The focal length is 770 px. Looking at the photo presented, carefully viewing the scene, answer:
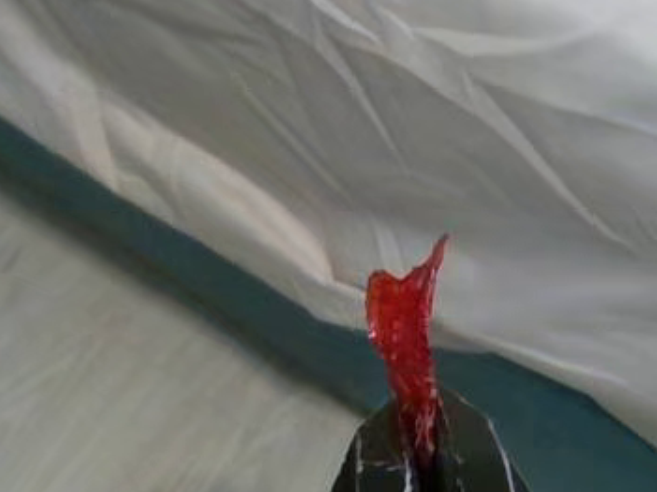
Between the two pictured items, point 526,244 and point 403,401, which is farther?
point 526,244

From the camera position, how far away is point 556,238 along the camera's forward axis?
28.4 cm

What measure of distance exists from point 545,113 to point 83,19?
10.04 inches

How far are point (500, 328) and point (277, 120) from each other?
0.137 meters

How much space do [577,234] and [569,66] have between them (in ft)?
0.212

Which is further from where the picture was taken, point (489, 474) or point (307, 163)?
point (307, 163)

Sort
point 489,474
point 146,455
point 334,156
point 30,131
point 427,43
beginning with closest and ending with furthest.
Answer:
1. point 489,474
2. point 427,43
3. point 334,156
4. point 30,131
5. point 146,455

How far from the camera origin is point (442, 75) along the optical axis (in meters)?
0.272

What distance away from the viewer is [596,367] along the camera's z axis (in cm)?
29.7

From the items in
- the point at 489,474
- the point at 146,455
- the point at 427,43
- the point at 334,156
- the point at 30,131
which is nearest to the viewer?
the point at 489,474

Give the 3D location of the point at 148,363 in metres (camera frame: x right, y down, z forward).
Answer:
(-0.150, 0.100, 0.641)

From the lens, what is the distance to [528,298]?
307 mm

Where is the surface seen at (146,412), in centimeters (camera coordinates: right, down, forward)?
(-14.7, 13.6, 61.6)

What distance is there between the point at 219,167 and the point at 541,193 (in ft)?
0.613

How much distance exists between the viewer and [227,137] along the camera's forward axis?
0.387 meters

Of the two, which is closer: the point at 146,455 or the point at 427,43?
the point at 427,43

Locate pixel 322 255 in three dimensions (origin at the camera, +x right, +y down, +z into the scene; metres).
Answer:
(-0.002, 0.005, 0.384)

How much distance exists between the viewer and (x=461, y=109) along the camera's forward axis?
27.5 centimetres

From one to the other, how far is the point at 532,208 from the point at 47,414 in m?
0.477

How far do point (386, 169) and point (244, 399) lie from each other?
347 mm

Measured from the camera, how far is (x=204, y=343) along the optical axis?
65.0cm

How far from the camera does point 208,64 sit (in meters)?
0.359

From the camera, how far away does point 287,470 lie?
0.583 meters
